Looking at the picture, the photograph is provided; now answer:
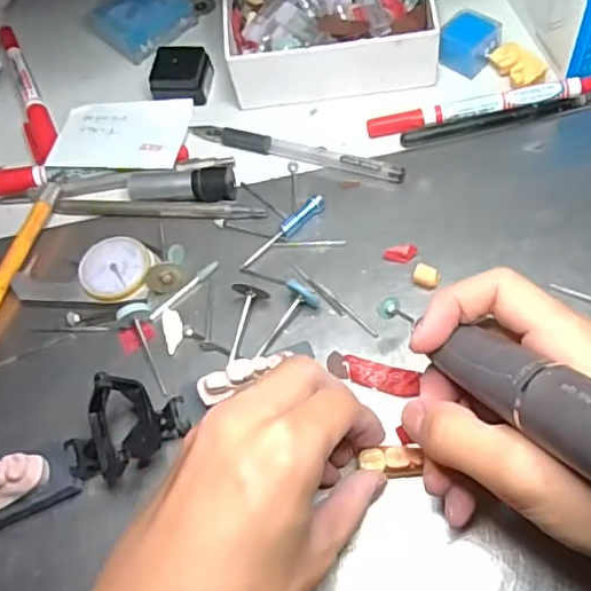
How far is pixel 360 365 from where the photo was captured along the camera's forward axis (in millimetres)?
313

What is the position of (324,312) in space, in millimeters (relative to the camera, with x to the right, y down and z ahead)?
(15, 9, 333)

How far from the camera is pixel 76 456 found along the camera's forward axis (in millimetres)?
300

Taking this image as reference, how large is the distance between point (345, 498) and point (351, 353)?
0.292 feet

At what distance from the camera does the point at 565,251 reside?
0.331 m

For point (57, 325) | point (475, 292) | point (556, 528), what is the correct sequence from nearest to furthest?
point (556, 528), point (475, 292), point (57, 325)

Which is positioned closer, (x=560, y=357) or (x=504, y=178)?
(x=560, y=357)

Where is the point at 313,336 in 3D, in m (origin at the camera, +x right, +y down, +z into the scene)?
(0.009, 0.021, 0.327)

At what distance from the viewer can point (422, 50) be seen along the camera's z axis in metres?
0.384

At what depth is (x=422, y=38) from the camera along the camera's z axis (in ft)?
1.240

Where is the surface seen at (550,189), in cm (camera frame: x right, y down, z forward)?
(14.1, -5.9, 35.1)

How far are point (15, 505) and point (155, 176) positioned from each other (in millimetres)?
190

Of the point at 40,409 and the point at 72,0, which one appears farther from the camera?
the point at 72,0

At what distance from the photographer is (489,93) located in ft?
1.261

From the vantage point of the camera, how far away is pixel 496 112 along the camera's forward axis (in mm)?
379

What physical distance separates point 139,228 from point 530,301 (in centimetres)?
22.9

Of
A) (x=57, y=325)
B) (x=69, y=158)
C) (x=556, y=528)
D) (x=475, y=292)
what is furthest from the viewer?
(x=69, y=158)

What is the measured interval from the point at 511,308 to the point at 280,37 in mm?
259

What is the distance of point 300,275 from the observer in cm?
34.5

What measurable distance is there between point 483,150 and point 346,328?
5.36 inches

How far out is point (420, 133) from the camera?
381mm

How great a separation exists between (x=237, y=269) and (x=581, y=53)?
23.5 centimetres
